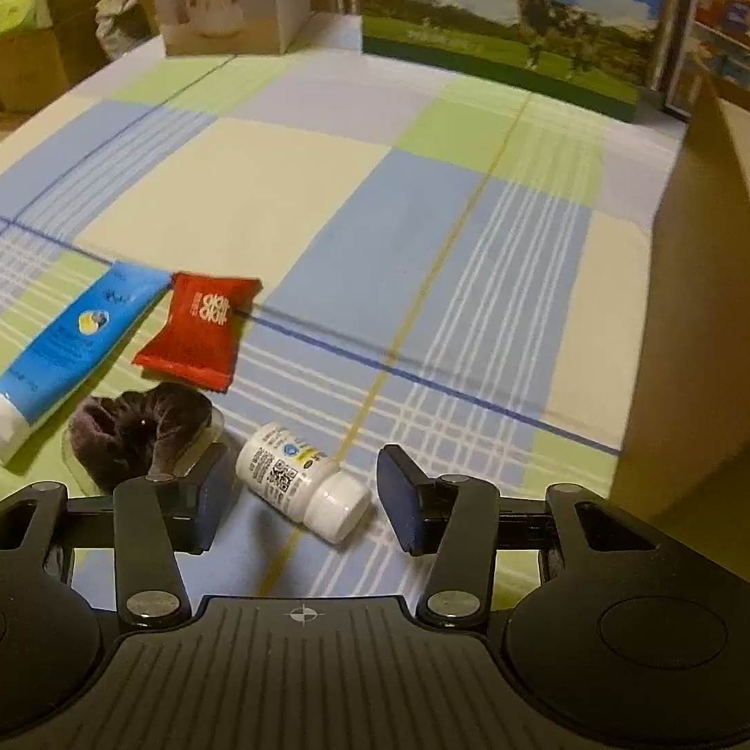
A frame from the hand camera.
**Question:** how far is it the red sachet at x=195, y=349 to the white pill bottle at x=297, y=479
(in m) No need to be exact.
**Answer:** Approx. 0.09 m.

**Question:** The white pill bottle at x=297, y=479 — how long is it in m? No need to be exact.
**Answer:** Approx. 0.05 m.

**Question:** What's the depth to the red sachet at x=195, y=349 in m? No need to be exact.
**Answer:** Approx. 0.23 m.

